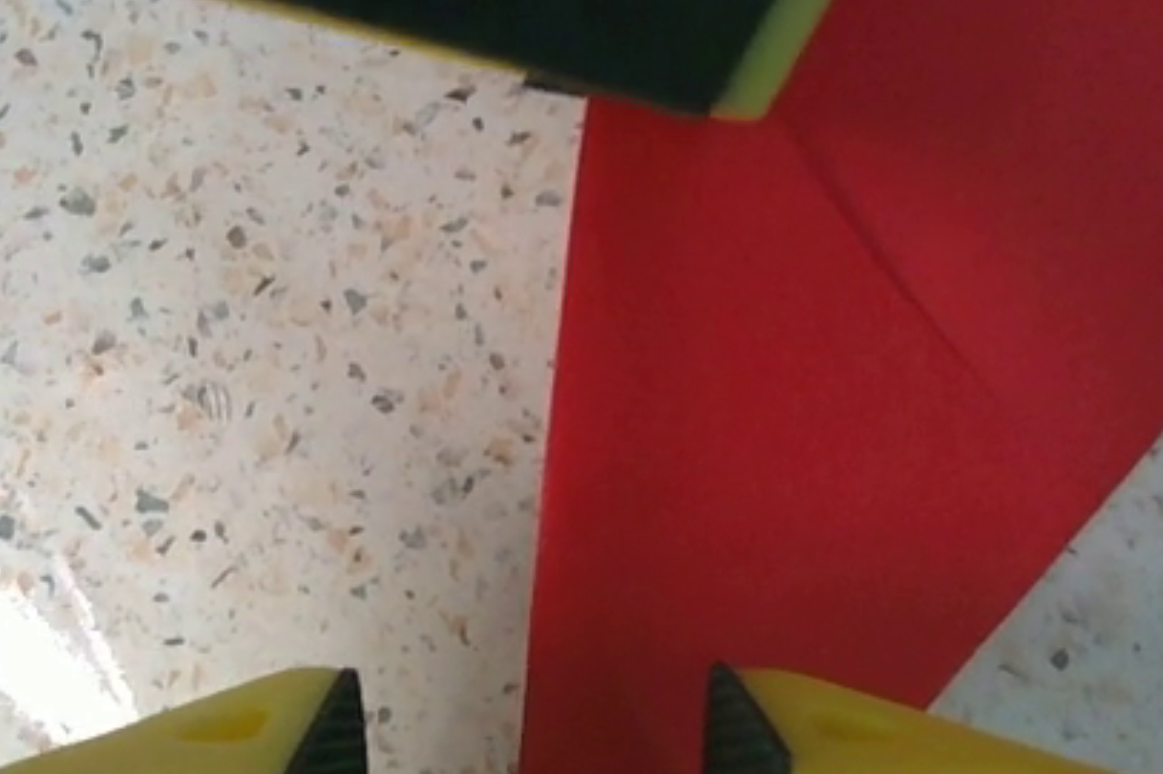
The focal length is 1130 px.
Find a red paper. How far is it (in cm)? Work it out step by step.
Location: (889, 325)
Endpoints: (741, 127), (1133, 459)
Size in pixels = √((1133 - 741)² + (459 - 127)²) = 514 px
Real size ≈ 5.8 cm
Distance from the camera = focal length · real size / size in pixels = 1130 · 5.8 / 514 = 12.8 cm
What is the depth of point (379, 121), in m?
0.137
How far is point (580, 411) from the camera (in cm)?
13.0
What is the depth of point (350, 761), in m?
0.088
